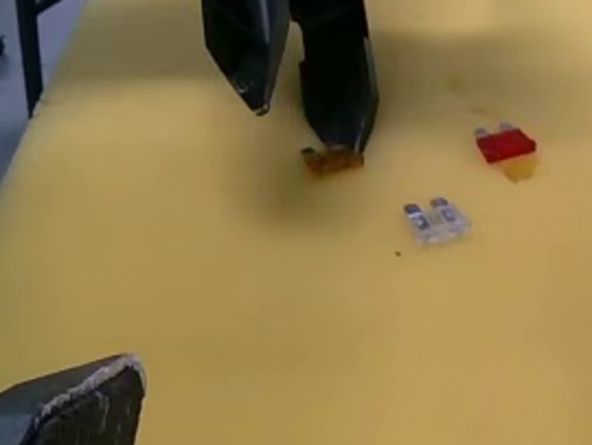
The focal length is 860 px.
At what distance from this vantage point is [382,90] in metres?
0.343

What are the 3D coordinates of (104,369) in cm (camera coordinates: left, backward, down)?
(2.1, -9.2, 1.6)

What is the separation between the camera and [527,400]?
0.230 m

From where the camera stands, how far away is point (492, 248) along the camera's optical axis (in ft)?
0.908

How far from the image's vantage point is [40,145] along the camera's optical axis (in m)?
0.333

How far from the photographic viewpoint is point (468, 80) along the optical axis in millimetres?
346

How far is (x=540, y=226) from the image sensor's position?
0.927 ft

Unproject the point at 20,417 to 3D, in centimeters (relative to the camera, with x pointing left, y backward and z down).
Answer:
(2.4, -7.5, 1.7)

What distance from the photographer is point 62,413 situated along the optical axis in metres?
0.078

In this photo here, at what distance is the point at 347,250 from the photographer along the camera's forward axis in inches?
11.01

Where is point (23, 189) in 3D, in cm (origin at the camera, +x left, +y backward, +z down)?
(9.7, -31.5, -1.1)

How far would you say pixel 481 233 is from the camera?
282 millimetres
